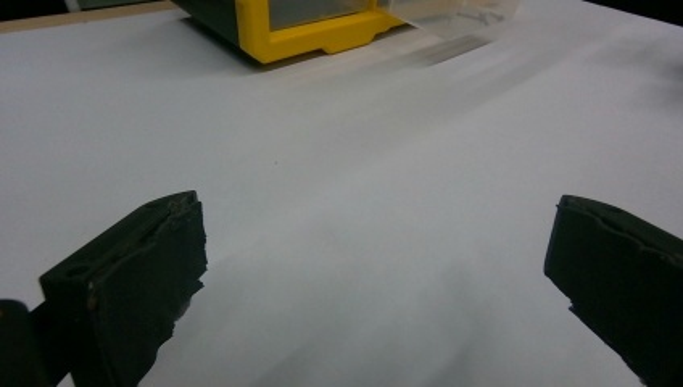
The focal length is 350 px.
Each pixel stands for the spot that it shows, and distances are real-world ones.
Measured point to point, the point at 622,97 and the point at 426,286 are 28.4 cm apart.
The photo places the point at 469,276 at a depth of 15.9 cm.
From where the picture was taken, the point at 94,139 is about 19.9 cm away.
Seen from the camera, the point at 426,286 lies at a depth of 15.3 cm.
